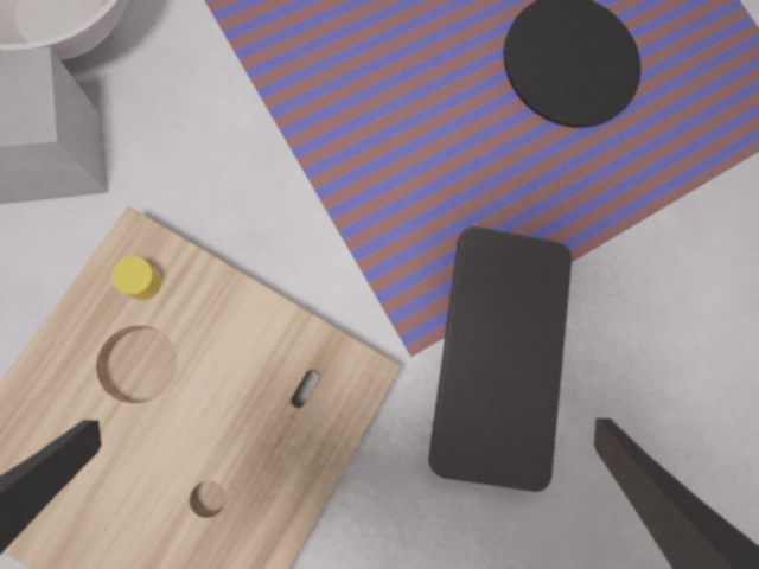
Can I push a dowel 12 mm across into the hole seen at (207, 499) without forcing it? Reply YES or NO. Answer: YES
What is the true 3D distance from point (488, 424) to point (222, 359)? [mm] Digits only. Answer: 150
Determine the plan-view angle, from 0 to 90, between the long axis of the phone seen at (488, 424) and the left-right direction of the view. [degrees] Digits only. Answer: 81
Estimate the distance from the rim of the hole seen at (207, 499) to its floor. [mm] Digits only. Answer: 18
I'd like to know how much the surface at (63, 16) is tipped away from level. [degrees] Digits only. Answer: 0
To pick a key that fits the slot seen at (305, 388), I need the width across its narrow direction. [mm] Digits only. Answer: 8
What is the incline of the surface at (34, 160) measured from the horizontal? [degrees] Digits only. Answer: 90
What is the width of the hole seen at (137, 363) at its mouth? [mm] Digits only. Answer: 39
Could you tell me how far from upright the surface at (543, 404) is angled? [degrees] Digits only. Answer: 90
